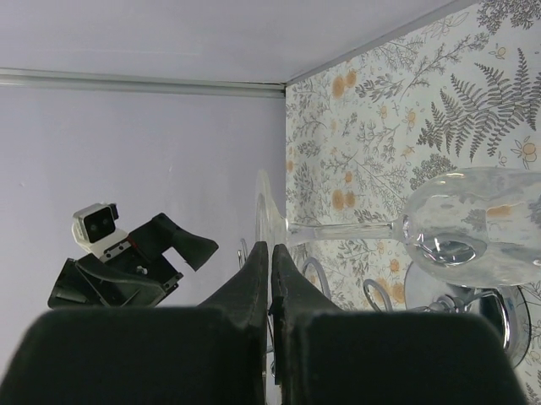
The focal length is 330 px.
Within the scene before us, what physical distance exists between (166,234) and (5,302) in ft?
1.757

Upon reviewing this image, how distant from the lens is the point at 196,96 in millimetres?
792

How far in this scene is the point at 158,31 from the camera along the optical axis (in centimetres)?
44.9

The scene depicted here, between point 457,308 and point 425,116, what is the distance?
0.230 m

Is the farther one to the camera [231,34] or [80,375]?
[231,34]

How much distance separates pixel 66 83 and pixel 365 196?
0.646m

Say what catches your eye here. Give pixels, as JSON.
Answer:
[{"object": "clear wine glass", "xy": [461, 237]}]

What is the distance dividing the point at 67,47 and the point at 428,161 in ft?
1.836

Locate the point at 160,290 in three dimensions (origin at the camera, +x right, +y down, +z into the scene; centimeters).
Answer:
(-12.1, 9.1, 35.4)

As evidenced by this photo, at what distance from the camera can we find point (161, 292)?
1.162 feet

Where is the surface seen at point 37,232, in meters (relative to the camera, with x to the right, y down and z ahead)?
(-0.521, 0.058, 0.723)

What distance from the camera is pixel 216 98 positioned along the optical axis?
31.88 inches

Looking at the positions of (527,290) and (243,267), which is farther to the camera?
(527,290)

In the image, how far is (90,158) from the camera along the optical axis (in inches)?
28.94

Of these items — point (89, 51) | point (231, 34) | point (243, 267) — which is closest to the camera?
point (243, 267)

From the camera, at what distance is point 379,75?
0.484 m

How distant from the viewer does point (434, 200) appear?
0.176 meters

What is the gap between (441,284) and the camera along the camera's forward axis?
37.6 cm
